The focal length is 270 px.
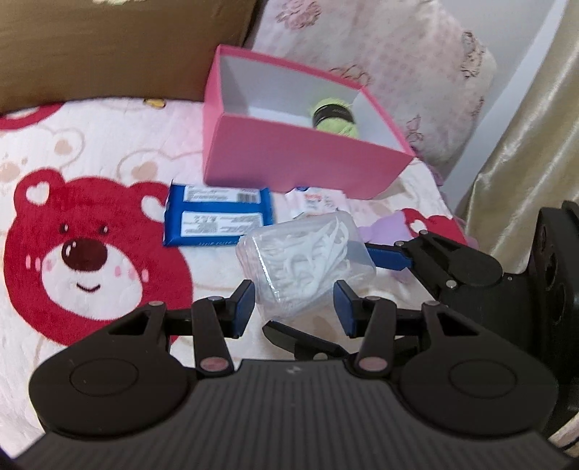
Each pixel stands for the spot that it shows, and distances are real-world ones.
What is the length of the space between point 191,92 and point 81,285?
0.343m

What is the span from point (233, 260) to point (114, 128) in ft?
0.870

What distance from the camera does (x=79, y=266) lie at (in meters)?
0.203

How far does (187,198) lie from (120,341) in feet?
0.816

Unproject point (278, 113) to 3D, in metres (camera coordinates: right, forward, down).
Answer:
(-0.027, 0.479, -0.206)

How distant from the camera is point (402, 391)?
48 mm

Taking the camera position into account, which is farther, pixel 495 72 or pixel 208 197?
pixel 495 72

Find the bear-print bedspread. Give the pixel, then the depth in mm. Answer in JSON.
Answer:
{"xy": [91, 152], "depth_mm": 278}

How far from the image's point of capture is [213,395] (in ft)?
0.158

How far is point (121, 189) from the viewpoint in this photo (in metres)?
0.273

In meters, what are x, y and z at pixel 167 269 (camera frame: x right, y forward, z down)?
(-0.126, 0.249, 0.047)

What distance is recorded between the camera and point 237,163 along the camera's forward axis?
11.82 inches

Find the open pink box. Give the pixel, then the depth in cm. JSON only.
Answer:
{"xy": [304, 159], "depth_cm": 32.0}

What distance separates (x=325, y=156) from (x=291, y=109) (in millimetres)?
212

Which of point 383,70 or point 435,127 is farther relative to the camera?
point 435,127

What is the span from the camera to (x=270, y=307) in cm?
14.1

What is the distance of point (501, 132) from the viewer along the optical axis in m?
0.746

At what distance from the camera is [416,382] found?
50 mm

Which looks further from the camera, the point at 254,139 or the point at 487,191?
the point at 487,191
